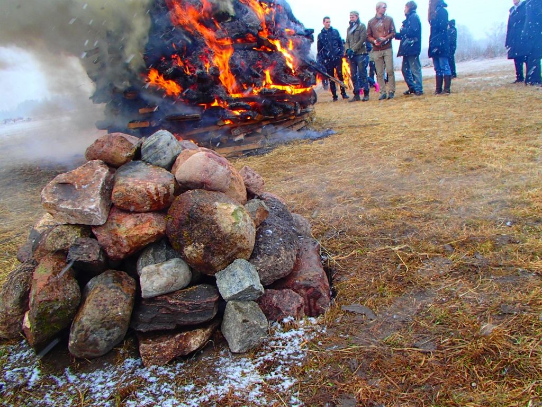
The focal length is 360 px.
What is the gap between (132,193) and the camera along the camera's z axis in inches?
94.9

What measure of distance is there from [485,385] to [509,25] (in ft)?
39.2

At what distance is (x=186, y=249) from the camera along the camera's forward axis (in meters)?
2.35

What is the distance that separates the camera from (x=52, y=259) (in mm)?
2338

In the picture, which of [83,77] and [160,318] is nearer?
[160,318]

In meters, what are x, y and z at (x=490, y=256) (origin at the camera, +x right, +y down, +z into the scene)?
(1.65, 0.40, 2.70)

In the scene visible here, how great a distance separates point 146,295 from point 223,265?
20.0 inches

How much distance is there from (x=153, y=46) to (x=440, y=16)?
821cm

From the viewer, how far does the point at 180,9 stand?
6523 mm

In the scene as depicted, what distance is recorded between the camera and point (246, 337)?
217cm

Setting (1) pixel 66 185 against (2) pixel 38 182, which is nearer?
(1) pixel 66 185

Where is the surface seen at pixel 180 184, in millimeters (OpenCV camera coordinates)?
(-651, -139, 2598)

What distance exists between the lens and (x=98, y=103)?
23.6ft

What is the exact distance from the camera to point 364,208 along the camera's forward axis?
3820mm

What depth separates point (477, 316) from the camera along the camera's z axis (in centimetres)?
214

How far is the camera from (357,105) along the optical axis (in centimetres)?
1089

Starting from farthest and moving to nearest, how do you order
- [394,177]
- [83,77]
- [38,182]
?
[83,77] → [38,182] → [394,177]

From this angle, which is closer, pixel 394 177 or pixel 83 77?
pixel 394 177

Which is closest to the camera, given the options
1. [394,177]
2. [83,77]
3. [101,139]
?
[101,139]

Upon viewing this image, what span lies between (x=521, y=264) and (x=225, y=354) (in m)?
2.13

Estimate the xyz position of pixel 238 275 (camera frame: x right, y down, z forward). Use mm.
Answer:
(-206, 462, 2322)

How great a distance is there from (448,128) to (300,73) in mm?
3100

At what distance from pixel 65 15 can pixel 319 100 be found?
881cm
